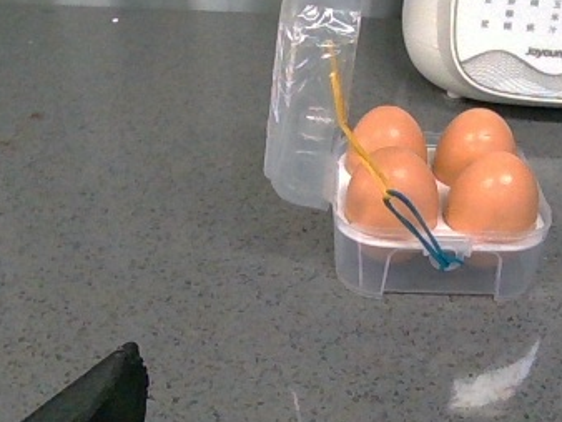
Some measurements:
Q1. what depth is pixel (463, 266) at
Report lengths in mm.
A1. 293 mm.

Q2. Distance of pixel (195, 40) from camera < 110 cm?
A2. Yes.

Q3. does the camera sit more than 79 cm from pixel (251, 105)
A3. No.

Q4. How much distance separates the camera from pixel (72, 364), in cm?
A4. 27.7 cm.

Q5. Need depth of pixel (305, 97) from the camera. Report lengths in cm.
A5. 26.2 cm.

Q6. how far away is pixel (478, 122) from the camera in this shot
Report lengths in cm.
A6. 32.7 cm.

